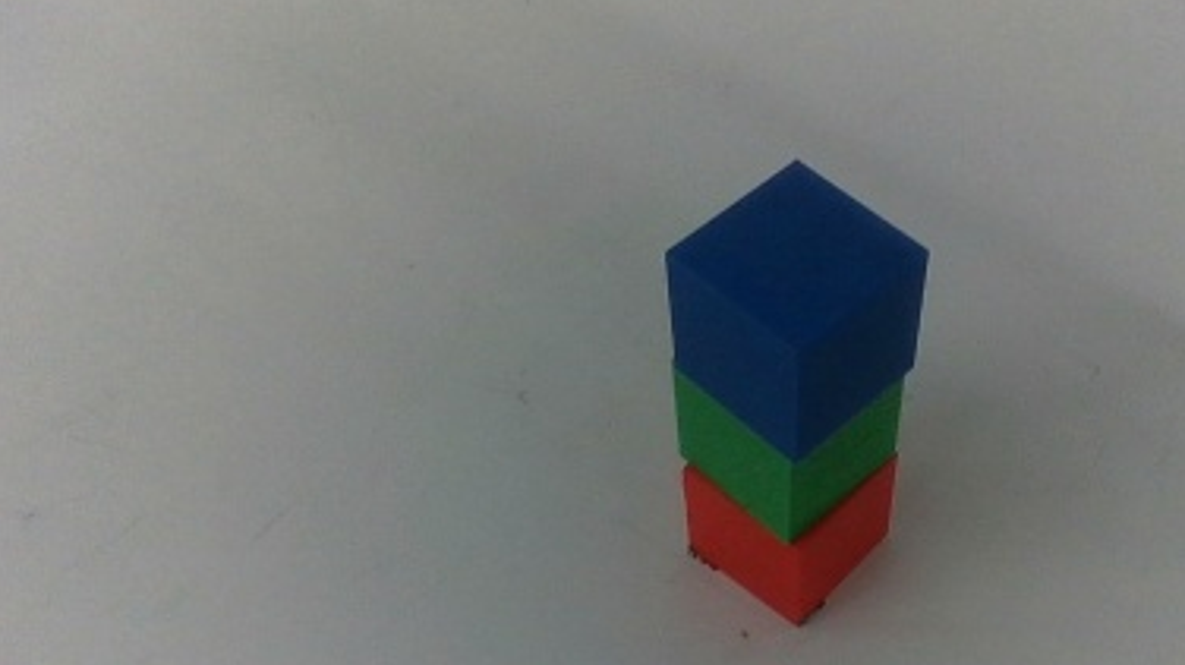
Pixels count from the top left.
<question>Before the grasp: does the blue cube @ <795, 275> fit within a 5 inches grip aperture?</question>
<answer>Yes.</answer>
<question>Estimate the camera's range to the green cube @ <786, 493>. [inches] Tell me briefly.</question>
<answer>Estimated at 16 inches.</answer>
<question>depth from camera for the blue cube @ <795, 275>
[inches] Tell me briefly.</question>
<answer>It's 14 inches away.</answer>
